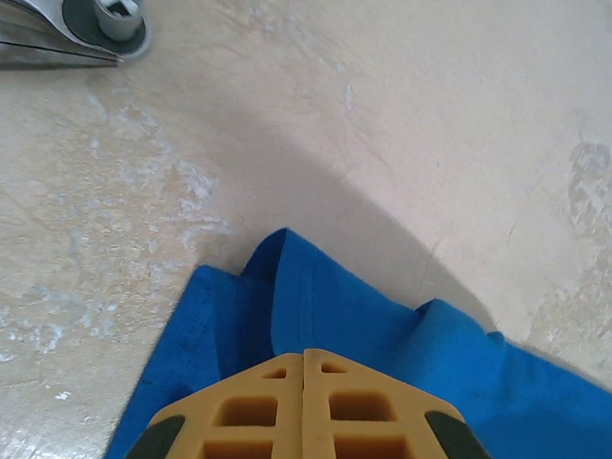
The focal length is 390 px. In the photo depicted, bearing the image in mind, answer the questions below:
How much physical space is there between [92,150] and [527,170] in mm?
291

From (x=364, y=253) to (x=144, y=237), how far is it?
0.403ft

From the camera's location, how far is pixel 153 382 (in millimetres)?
182

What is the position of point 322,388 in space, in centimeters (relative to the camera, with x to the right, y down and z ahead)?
(0.3, 3.0, 7.2)

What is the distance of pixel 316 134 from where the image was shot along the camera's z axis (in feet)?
0.705

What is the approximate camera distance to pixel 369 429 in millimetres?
60

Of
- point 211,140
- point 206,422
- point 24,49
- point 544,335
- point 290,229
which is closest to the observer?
point 206,422

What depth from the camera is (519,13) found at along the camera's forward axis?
284 millimetres

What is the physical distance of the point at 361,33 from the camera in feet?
0.737

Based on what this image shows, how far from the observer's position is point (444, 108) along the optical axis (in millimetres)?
255

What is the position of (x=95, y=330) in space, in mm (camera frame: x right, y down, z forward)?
(-94, 45, 171)

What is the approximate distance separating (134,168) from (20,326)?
8.2cm

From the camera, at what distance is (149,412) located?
0.594 ft

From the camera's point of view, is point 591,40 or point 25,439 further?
point 591,40

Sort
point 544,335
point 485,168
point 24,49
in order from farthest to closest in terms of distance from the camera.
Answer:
point 544,335, point 485,168, point 24,49

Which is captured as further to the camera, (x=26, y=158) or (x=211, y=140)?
(x=211, y=140)

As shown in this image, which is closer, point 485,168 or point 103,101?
point 103,101

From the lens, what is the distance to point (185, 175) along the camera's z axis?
0.607 ft

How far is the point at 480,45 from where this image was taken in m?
0.268

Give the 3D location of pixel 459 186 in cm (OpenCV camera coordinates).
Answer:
(10.4, -2.9, 26.4)

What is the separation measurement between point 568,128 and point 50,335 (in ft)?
1.245

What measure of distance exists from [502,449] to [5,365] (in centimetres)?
31.4
